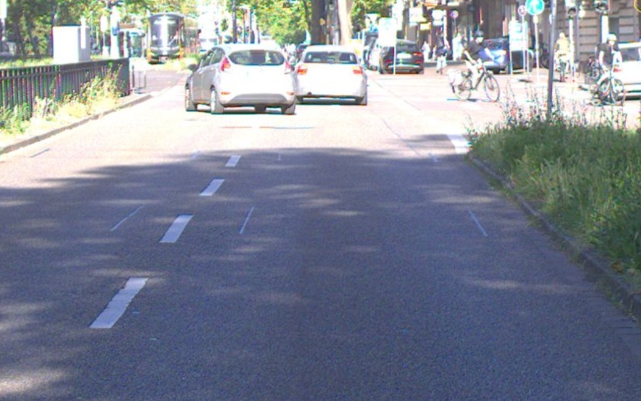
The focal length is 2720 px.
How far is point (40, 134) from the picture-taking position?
129 ft

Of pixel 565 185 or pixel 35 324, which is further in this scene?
pixel 565 185

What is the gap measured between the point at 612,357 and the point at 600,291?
3459 mm

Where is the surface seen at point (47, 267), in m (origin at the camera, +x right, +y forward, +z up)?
(-1.82, 18.23, -0.45)

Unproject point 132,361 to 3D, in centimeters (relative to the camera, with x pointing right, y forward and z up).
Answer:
(-92, 1338, -78)

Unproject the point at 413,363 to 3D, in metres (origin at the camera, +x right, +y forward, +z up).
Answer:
(0.46, 13.37, -0.79)

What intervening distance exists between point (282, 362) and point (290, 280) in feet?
14.6

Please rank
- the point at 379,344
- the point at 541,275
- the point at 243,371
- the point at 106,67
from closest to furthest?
the point at 243,371
the point at 379,344
the point at 541,275
the point at 106,67

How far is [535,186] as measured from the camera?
27.1 metres

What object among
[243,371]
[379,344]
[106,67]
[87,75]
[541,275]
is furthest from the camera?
[106,67]

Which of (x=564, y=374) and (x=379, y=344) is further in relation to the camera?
(x=379, y=344)

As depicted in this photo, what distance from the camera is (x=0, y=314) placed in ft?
50.6

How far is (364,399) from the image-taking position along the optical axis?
1193 centimetres

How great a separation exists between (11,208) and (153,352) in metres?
11.0

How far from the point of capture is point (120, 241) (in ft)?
67.9

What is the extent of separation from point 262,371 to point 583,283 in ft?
17.5

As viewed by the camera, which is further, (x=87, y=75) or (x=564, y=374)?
(x=87, y=75)

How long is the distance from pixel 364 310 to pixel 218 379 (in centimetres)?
314

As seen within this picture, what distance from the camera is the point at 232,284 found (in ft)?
56.9

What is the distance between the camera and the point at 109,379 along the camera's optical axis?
1260 centimetres

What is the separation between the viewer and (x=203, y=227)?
881 inches

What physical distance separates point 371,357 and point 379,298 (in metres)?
3.10

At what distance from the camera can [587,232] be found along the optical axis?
21010mm
